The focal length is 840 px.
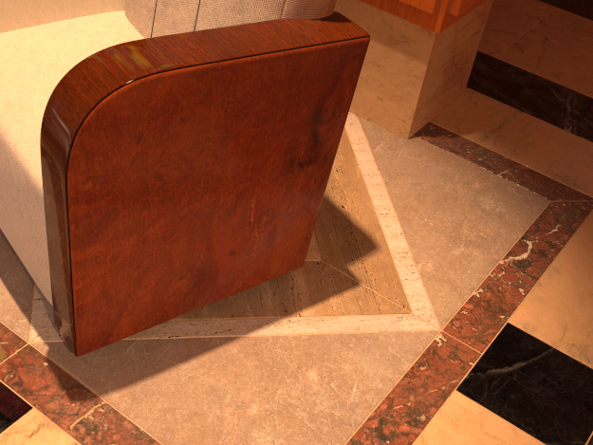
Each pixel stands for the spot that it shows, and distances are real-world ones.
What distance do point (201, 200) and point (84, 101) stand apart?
1.02ft

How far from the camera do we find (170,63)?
1.25 meters

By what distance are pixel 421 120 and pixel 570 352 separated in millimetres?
790

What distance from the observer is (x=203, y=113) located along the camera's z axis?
1322 mm

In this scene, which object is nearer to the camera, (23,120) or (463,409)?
(23,120)

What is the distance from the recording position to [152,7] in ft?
5.56

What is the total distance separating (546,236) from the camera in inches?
79.5

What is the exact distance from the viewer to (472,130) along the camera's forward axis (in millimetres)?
2329

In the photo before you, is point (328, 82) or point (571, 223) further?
point (571, 223)

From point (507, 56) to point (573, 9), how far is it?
19.5 inches

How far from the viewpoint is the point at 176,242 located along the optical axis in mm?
1470

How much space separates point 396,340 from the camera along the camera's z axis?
170 cm

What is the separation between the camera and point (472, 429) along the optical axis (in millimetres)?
1556

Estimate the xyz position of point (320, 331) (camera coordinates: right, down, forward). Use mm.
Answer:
(47, 219, 1688)

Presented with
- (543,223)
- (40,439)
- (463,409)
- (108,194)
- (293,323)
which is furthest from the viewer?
(543,223)

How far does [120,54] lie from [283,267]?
62 cm

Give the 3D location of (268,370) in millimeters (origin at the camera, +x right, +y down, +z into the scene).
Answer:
(-54, 282, 1593)

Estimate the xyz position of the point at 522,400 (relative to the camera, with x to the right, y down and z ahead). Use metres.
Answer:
(0.43, 0.34, 1.62)

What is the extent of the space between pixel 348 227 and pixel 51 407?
2.63 feet

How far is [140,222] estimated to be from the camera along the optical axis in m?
1.38

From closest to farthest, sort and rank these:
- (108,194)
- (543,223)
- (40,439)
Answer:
(108,194) → (40,439) → (543,223)

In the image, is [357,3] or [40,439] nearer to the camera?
[40,439]

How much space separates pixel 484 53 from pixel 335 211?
0.98 metres
